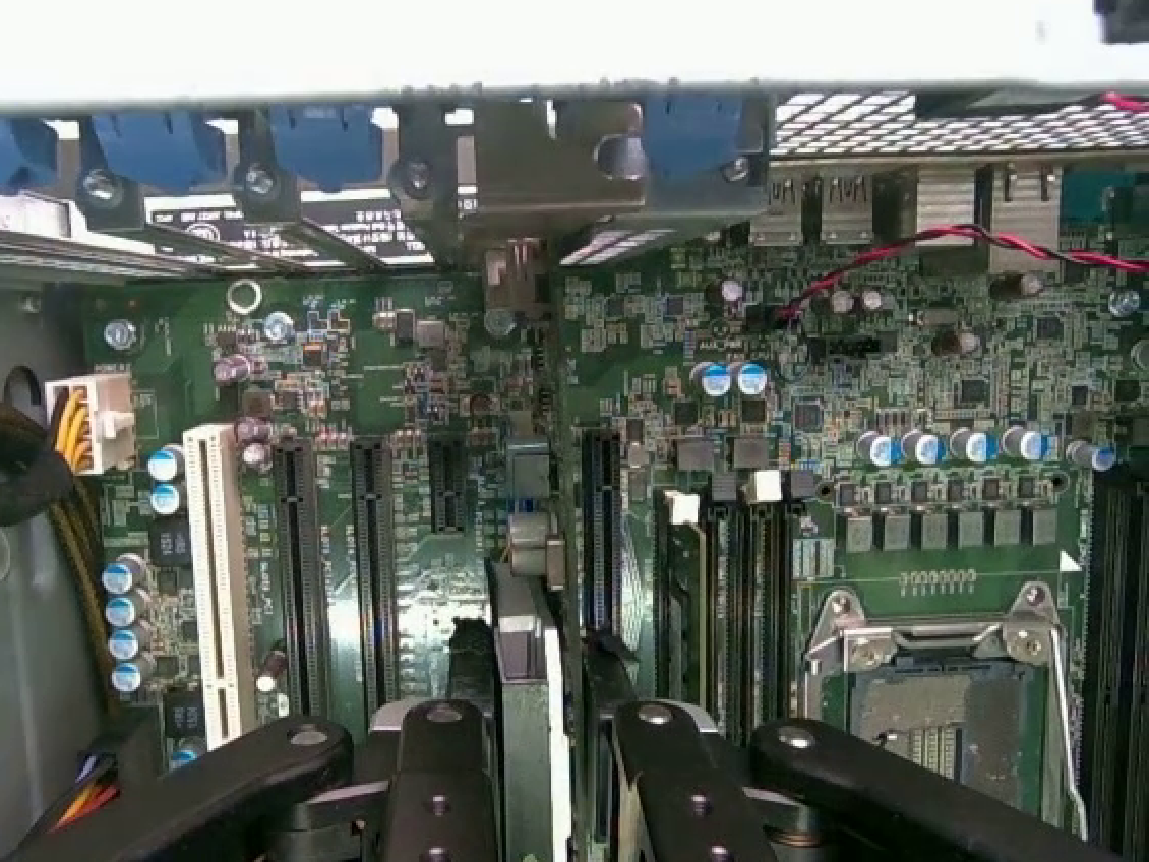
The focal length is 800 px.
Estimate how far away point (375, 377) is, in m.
0.21
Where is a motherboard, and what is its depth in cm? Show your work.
Position in the image: (820, 511)
Opposite edges: (116, 586), (1092, 517)
Size in pixels = sqrt((1092 - 116)^2 + (586 - 517)^2) = 978 px
True size: about 26.9 cm
Depth = focal length * true size / size in pixels = 800 * 26.9 / 978 = 22.0 cm
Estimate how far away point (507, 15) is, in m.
0.06
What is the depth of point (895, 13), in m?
0.06
